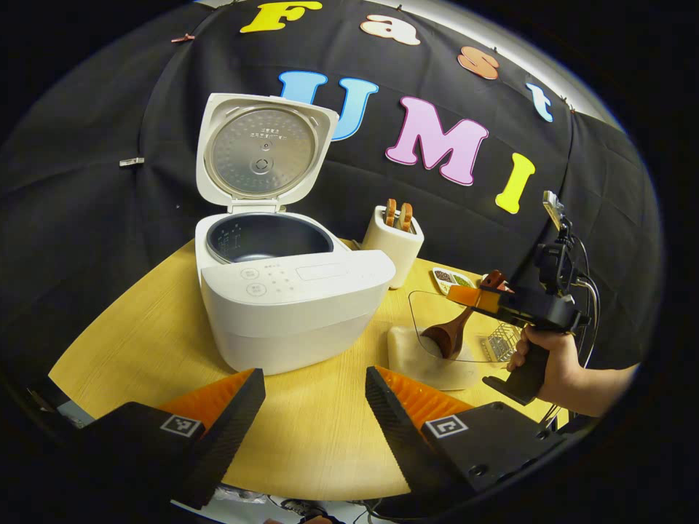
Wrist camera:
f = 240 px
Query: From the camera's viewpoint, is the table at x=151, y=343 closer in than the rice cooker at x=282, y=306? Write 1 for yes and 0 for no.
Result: 0
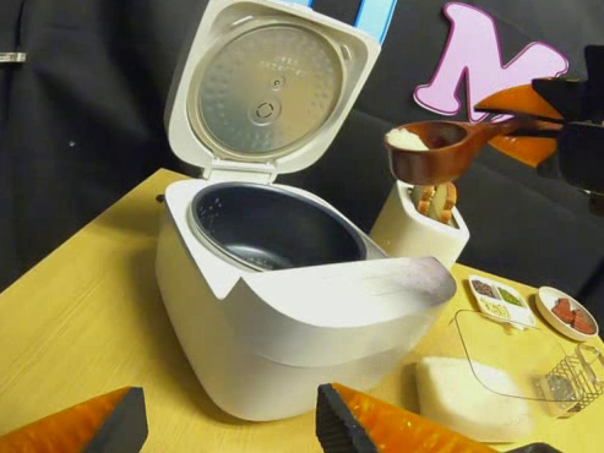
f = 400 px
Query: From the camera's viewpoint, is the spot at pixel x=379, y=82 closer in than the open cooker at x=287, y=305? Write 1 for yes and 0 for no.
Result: 0
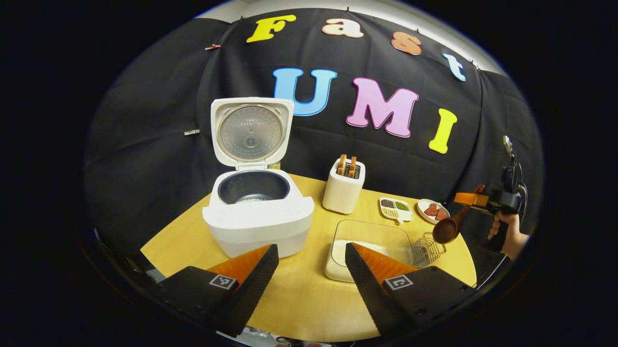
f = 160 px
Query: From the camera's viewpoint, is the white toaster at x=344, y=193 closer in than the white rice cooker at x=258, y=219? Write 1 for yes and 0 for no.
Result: 0
